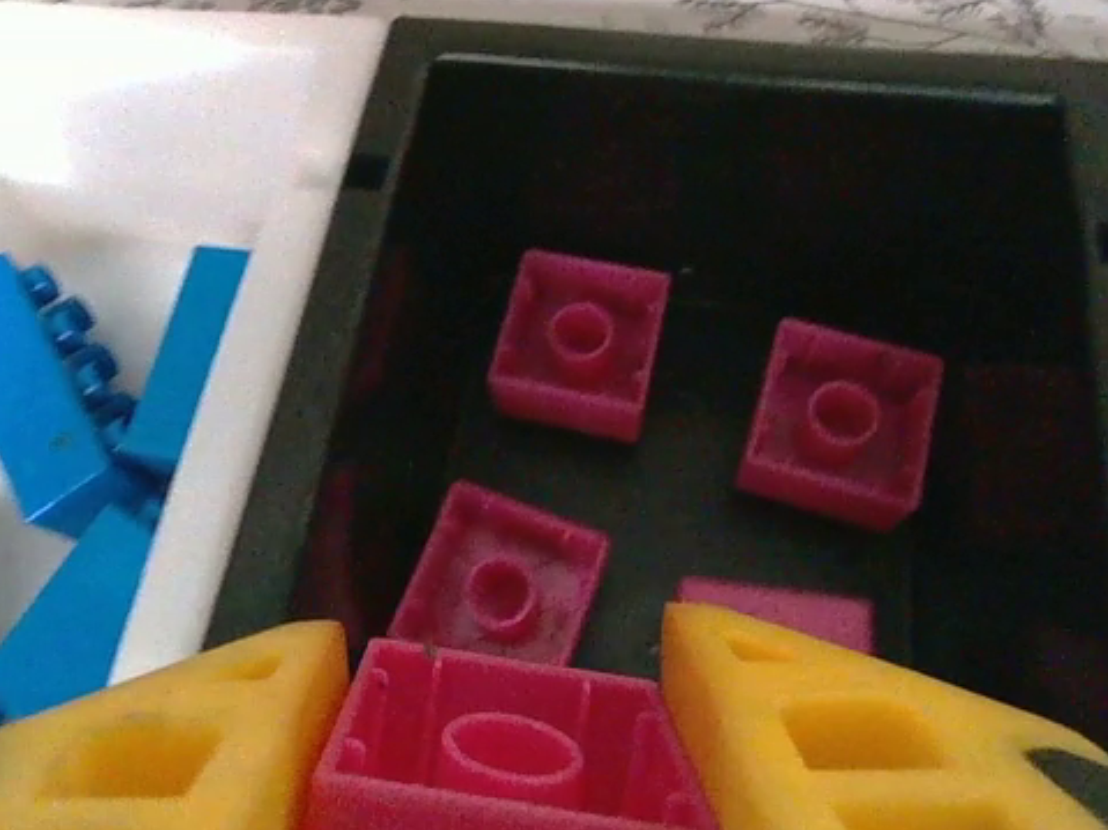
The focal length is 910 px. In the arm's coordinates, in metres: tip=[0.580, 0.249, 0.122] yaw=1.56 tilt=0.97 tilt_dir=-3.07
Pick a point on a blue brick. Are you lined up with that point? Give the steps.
Blue brick: at (158, 433)
Going straight down, the gripper lands at: (497, 660)
Offset right in the image ≈ -0.074 m
Offset up in the image ≈ 0.054 m
Image right, in the arm's axes = (cos(yaw), sin(yaw)) = (cos(1.56), sin(1.56)) = (0.011, 1.000)
Image up, in the arm's axes = (-sin(yaw), cos(yaw)) = (-1.000, 0.011)
Move = offset right × image right + offset up × image up = -0.074 × (0.011, 1.000) + 0.054 × (-1.000, 0.011) = (-0.055, -0.073) m
Target = tip + move = (0.580, 0.249) + (-0.055, -0.073) = (0.525, 0.176) m
Length of the move = √((-0.055)² + (-0.073)²) = 0.091 m
Lined up (within 0.02 m)? 0.091 ≥ 0.02, so no
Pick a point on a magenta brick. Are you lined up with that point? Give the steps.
Magenta brick: at (579, 338)
Going straight down, the gripper lands at: (497, 660)
Offset right in the image ≈ 0.010 m
Offset up in the image ≈ 0.076 m
Image right, in the arm's axes = (cos(yaw), sin(yaw)) = (cos(1.56), sin(1.56)) = (0.011, 1.000)
Image up, in the arm's axes = (-sin(yaw), cos(yaw)) = (-1.000, 0.011)
Move = offset right × image right + offset up × image up = 0.010 × (0.011, 1.000) + 0.076 × (-1.000, 0.011) = (-0.076, 0.011) m
Target = tip + move = (0.580, 0.249) + (-0.076, 0.011) = (0.504, 0.260) m
Length of the move = √((-0.076)² + 0.011²) = 0.077 m
Lined up (within 0.02 m)? 0.077 ≥ 0.02, so no
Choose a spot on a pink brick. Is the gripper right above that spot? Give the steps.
Pink brick: at (840, 431)
Going straight down, the gripper lands at: (497, 660)
Offset right in the image ≈ 0.061 m
Offset up in the image ≈ 0.054 m
Image right, in the arm's axes = (cos(yaw), sin(yaw)) = (cos(1.56), sin(1.56)) = (0.011, 1.000)
Image up, in the arm's axes = (-sin(yaw), cos(yaw)) = (-1.000, 0.011)
Move = offset right × image right + offset up × image up = 0.061 × (0.011, 1.000) + 0.054 × (-1.000, 0.011) = (-0.053, 0.062) m
Target = tip + move = (0.580, 0.249) + (-0.053, 0.062) = (0.527, 0.311) m
Length of the move = √((-0.053)² + 0.062²) = 0.082 m
Lined up (within 0.02 m)? 0.082 ≥ 0.02, so no
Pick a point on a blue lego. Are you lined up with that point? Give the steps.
Blue lego: at (54, 415)
Going straight down, the gripper lands at: (497, 660)
Offset right in the image ≈ -0.097 m
Offset up in the image ≈ 0.060 m
Image right, in the arm's axes = (cos(yaw), sin(yaw)) = (cos(1.56), sin(1.56)) = (0.011, 1.000)
Image up, in the arm's axes = (-sin(yaw), cos(yaw)) = (-1.000, 0.011)
Move = offset right × image right + offset up × image up = -0.097 × (0.011, 1.000) + 0.060 × (-1.000, 0.011) = (-0.061, -0.096) m
Target = tip + move = (0.580, 0.249) + (-0.061, -0.096) = (0.519, 0.153) m
Length of the move = √((-0.061)² + (-0.096)²) = 0.114 m
Lined up (within 0.02 m)? 0.114 ≥ 0.02, so no
